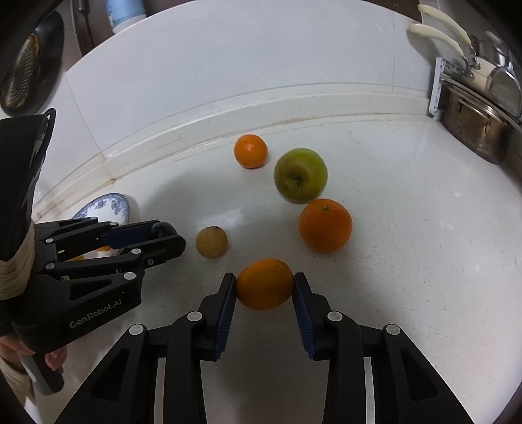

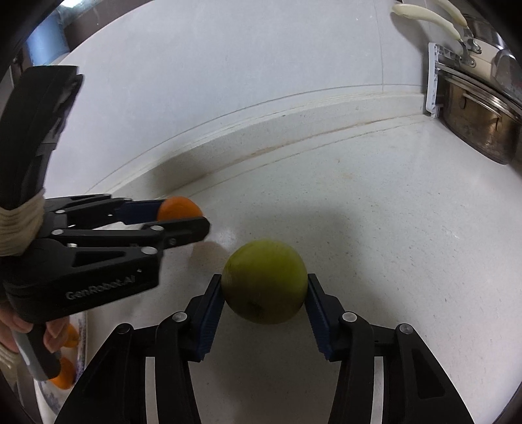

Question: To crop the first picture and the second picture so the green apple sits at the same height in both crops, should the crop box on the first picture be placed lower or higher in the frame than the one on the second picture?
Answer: higher

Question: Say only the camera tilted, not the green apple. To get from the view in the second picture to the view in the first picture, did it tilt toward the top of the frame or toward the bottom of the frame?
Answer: toward the bottom of the frame

